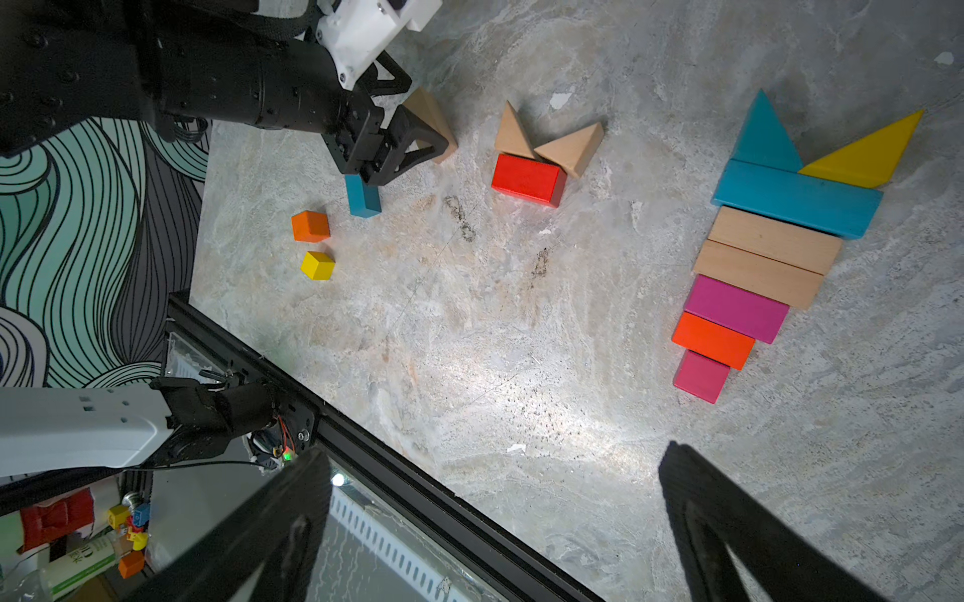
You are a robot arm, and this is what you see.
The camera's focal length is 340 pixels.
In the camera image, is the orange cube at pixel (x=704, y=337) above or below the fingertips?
above
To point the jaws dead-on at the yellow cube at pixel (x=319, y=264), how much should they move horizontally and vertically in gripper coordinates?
21.1 cm left, 6.2 cm down
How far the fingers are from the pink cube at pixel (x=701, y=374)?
23.3 cm
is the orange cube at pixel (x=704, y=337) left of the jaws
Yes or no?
no
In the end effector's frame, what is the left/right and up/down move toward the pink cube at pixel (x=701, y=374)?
16.1 cm right, 7.9 cm down
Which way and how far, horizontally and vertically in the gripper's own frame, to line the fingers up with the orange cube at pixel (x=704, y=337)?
16.3 cm right, 5.4 cm down
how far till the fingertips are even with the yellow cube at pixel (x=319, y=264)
32.1 cm
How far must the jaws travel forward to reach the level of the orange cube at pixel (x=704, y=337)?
16.0 cm
